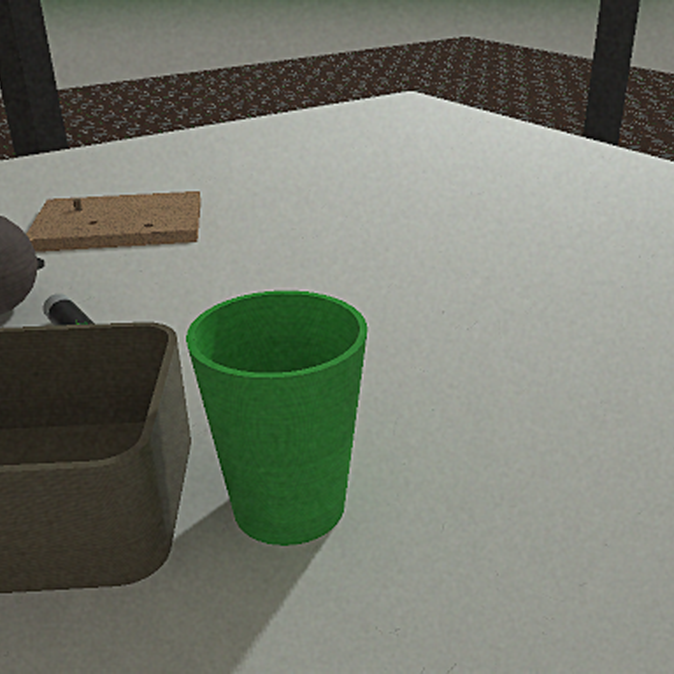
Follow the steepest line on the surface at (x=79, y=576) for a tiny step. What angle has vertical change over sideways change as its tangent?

90°

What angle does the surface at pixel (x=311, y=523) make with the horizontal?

83°

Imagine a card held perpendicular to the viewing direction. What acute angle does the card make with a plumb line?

29°

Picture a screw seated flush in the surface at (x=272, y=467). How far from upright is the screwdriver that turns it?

83°

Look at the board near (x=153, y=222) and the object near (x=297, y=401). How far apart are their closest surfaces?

290mm

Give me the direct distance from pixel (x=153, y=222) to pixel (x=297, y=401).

385mm

